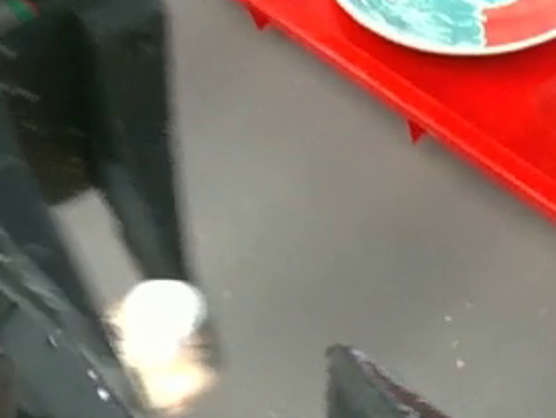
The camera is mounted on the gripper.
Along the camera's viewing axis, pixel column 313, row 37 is 20 in out.
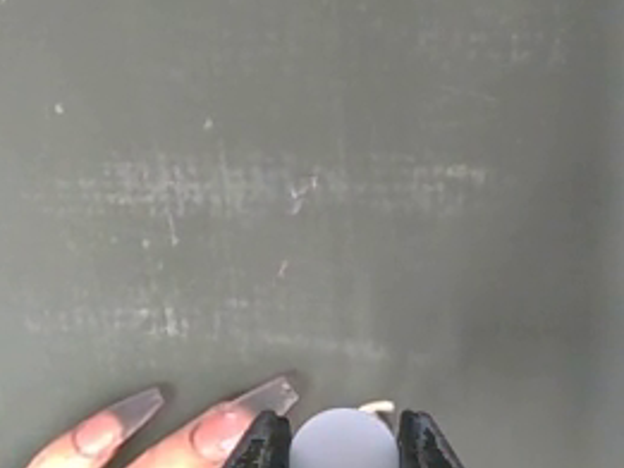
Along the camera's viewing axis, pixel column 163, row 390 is 8 in out.
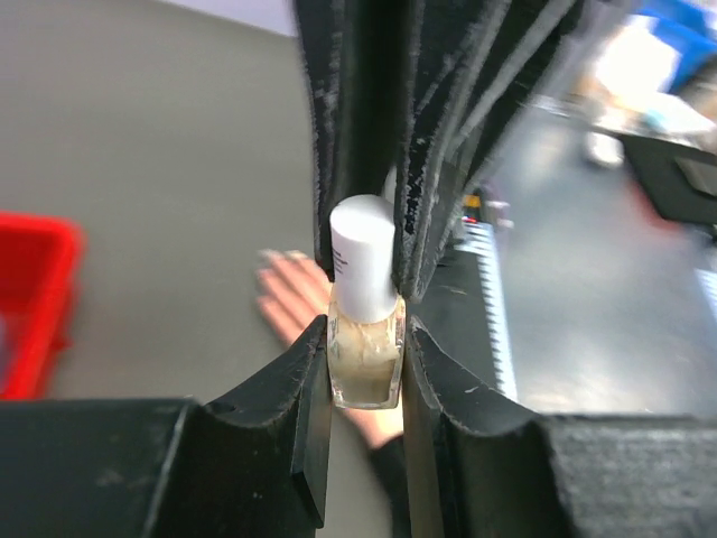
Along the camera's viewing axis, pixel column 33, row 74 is 19 in out.
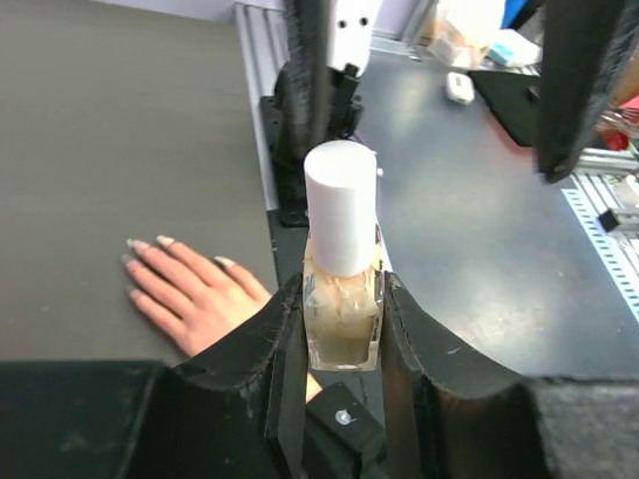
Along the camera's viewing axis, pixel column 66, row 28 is 22 in out.
